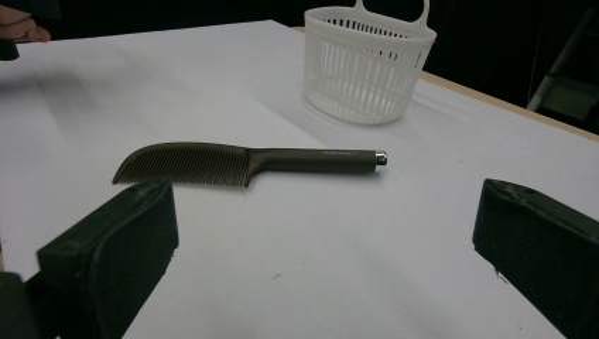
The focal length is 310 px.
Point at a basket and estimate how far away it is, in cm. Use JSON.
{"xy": [366, 47], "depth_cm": 28.2}
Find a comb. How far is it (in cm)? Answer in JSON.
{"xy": [188, 163], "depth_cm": 25.3}
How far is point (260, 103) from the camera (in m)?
0.363
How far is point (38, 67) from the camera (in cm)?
39.4
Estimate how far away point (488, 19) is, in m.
1.548
